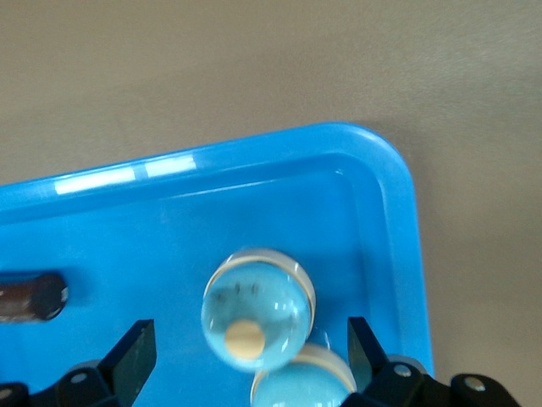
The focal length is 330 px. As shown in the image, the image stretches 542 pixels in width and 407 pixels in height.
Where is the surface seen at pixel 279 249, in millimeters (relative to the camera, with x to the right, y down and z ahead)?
(4, 26, 191)

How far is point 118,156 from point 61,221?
0.195ft

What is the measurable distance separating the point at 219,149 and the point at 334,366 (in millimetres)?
137

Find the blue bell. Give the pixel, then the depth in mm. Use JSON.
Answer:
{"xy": [258, 309], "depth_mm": 161}

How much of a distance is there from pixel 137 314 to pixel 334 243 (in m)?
0.138

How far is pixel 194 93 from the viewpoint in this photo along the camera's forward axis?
7.30 inches

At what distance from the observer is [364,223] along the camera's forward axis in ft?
0.573

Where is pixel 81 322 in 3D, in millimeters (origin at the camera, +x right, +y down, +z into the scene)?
(-132, 81, 224)

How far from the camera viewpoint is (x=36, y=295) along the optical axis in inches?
7.74

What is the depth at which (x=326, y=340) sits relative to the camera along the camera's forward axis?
198 millimetres

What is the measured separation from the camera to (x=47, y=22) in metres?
0.192

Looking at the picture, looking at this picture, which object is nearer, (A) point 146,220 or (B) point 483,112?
(B) point 483,112

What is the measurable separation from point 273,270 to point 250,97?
95mm

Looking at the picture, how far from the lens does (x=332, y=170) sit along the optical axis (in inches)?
6.85

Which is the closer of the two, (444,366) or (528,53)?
(528,53)

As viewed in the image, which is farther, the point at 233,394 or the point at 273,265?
the point at 233,394

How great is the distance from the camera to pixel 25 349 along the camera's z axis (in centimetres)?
23.7

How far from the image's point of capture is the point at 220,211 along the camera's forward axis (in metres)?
0.192
